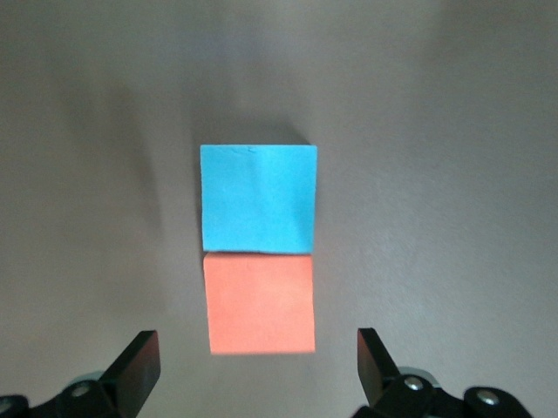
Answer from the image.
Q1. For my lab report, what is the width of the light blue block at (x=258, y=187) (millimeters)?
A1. 60mm wide.

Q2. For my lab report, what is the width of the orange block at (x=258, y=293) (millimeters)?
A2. 61mm wide.

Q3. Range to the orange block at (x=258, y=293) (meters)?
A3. Depth: 0.195m.

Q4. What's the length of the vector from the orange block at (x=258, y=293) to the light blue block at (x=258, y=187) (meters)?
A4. Estimated: 0.062m.

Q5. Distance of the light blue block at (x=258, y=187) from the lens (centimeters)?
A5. Somewhere near 18.0cm.

